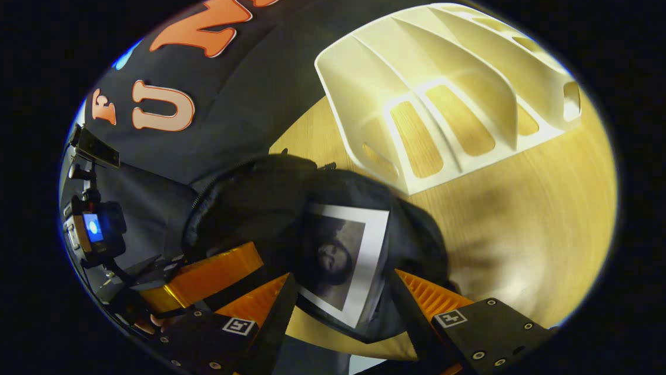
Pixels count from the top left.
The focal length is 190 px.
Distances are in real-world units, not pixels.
The Euclidean distance from pixel [493, 197] to pixel [328, 124] measures 440 millimeters.
Ranking pixel [493, 197] and pixel [253, 82] by depth, the farther comes out as pixel [253, 82].
Of the two, pixel [328, 124] and pixel [336, 91], the farther is pixel [328, 124].
The real-world distance between pixel [481, 268] and pixel [426, 174] is approximately 156 millimeters.
In this image, the depth of pixel [466, 111] is roughly 214 millimeters.
Comparing pixel [481, 268] with pixel [426, 174], the nearer to the camera is pixel [481, 268].
Pixel [466, 111] and pixel [253, 82] sit about 554 millimeters from each other.
